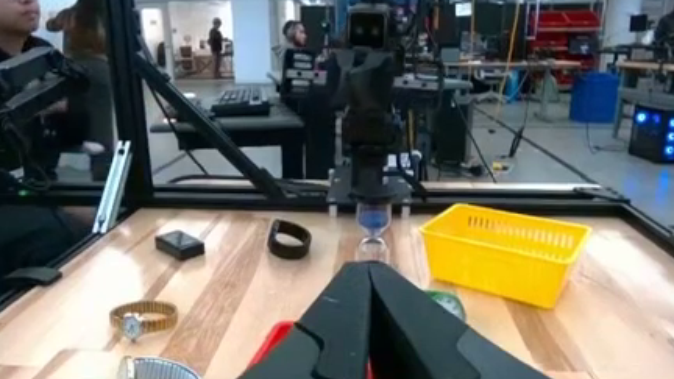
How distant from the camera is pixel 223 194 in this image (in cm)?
80.3

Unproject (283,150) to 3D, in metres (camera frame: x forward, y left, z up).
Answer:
(1.309, 0.140, 0.100)

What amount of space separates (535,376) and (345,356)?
2.3 cm

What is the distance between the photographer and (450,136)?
3.67 m

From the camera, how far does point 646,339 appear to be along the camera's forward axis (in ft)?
1.45

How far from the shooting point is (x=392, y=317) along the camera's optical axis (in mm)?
81

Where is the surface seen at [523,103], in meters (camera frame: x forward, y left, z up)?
(4.646, -1.679, 0.772)

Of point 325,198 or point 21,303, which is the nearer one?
point 21,303

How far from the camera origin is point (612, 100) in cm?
472.8

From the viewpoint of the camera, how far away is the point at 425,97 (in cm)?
57.4

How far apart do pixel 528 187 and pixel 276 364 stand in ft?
2.77

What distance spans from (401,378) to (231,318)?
0.42m

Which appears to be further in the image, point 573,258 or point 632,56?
point 632,56

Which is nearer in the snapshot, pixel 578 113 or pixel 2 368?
pixel 2 368

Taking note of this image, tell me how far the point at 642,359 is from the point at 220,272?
1.350ft

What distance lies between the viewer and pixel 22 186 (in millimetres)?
820

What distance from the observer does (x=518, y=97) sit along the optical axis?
4.65m
